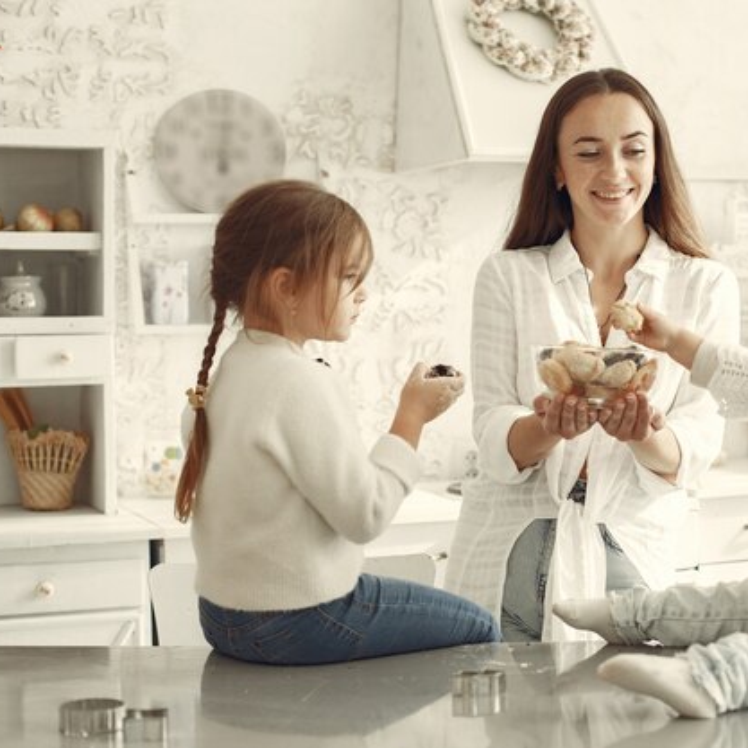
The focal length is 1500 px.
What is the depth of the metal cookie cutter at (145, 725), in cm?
147.9
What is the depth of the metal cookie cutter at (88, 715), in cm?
148.2
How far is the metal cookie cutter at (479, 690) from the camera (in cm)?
158.4
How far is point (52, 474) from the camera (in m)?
3.71
